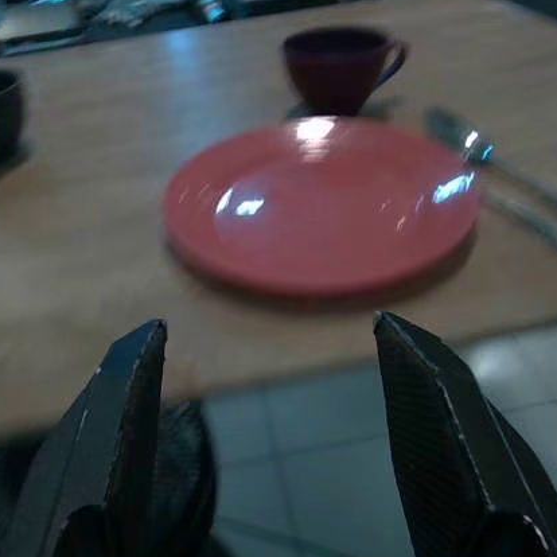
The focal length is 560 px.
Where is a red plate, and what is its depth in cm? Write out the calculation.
Location: (310, 206)
Opposite edges: (164, 206), (478, 206)
Size in pixels = 478 - 164 = 314 px
True size: about 19.8 cm
Distance from the camera = focal length * true size / size in pixels = 560 * 19.8 / 314 = 35.3 cm
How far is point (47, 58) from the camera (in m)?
0.799
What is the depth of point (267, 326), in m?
0.296
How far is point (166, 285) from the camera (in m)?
0.333
